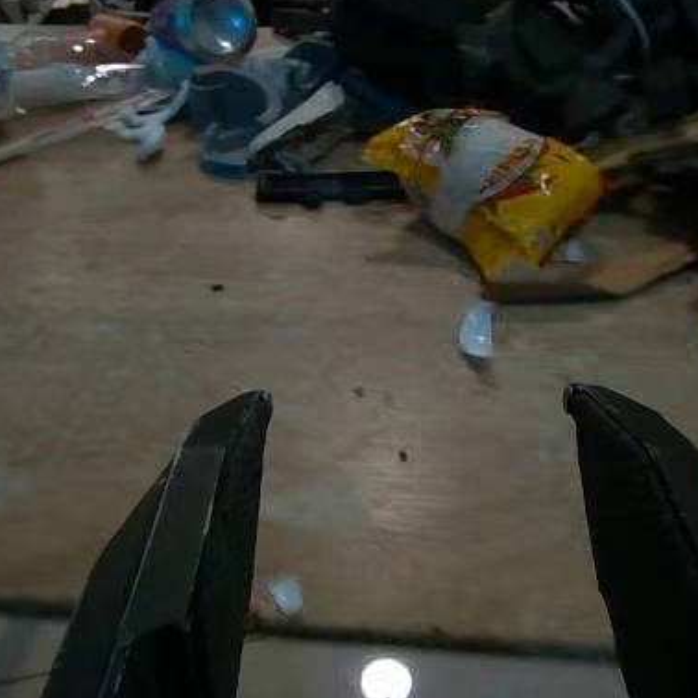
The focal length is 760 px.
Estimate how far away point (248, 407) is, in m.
0.106
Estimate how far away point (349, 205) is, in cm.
40.7
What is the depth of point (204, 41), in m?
0.582
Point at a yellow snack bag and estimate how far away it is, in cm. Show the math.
Location: (503, 189)
Edge pixels: (434, 223), (527, 131)
Apparent size = √((527 − 434)² + (223 − 131)²) = 131 px
Physical size ≈ 6.1 cm
Depth = focal length × physical size ÷ apparent size = 760 × 6.1 ÷ 131 = 35.4 cm
